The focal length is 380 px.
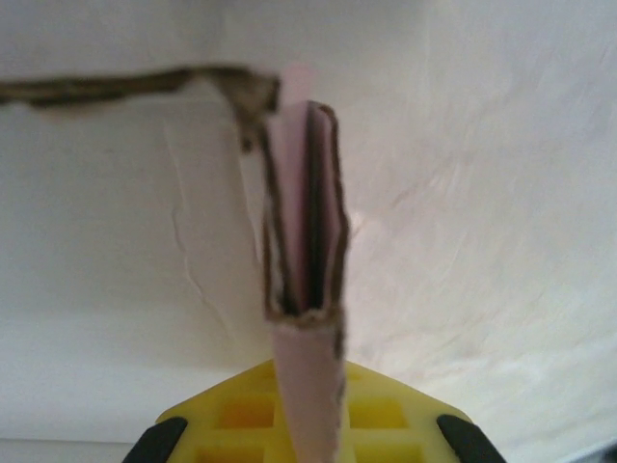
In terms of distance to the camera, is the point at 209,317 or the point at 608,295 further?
the point at 608,295

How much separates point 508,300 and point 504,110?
91 mm

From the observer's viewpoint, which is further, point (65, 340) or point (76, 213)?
point (65, 340)

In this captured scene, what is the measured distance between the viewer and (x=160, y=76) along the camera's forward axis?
10.8 cm

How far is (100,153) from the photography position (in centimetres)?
11.5

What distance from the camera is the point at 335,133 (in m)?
0.125

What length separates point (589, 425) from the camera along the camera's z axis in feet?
0.803

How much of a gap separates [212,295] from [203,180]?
4.6cm

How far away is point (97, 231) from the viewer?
0.126 metres

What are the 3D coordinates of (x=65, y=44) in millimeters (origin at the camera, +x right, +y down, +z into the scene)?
(-64, -50, 101)

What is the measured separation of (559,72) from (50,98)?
16.3cm

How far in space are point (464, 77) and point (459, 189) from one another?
40 mm

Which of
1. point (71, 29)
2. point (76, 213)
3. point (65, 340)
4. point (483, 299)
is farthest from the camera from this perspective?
point (483, 299)

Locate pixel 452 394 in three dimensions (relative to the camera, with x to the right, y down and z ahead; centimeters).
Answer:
(8.0, 8.6, 20.2)

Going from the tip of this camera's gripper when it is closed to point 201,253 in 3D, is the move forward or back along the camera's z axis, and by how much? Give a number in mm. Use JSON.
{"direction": "forward", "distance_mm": 43}

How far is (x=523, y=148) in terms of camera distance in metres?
0.141

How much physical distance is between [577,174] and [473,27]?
78mm

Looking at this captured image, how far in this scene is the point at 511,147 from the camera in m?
0.140

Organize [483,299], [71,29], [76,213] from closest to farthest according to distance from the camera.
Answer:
[71,29] → [76,213] → [483,299]

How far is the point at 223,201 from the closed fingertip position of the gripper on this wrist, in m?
0.065

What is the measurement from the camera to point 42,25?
9.8 cm

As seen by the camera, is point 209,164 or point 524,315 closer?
point 209,164

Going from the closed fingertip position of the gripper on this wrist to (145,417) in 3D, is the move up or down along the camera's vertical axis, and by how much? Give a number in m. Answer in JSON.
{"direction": "down", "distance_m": 0.047}

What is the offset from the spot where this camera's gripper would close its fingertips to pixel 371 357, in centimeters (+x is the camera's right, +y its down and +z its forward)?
(3.0, 2.3, 8.4)

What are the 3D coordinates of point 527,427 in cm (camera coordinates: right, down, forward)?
(13.8, 12.0, 23.2)

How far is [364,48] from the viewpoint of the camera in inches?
4.53

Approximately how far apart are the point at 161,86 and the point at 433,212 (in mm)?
105
